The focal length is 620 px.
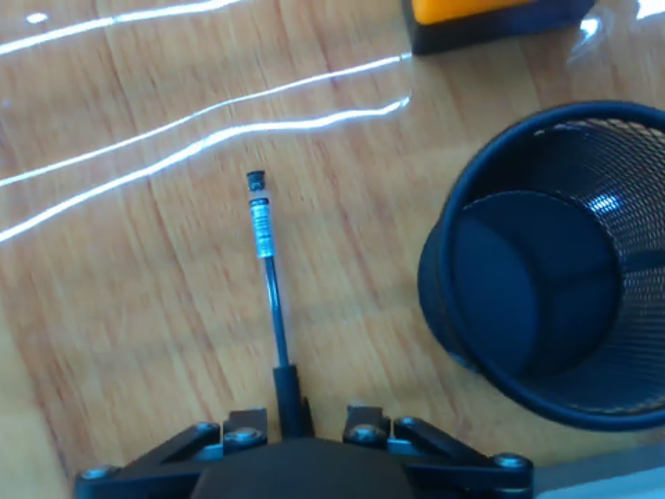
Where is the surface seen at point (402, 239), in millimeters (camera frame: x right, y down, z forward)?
(30, -5, 273)

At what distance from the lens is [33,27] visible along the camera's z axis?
27.8 cm

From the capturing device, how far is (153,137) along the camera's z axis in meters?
0.276

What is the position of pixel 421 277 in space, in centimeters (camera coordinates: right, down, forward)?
(3.8, 1.2, 27.0)

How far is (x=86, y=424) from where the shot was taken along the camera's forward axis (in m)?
0.273

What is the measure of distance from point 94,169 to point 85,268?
0.044m

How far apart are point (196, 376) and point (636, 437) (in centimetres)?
18.9

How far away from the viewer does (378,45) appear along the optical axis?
27.6 cm

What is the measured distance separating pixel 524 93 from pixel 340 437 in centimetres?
16.9

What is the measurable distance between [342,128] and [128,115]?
9.6cm

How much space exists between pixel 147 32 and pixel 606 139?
0.645 ft

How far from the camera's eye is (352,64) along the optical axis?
27.6cm

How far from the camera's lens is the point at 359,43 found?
0.276 metres

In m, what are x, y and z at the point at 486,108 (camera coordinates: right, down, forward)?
(0.067, -0.061, 0.274)

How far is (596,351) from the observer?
260 mm

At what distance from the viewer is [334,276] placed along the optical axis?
274 mm

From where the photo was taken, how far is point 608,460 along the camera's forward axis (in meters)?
0.264

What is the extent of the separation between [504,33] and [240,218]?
5.46 inches
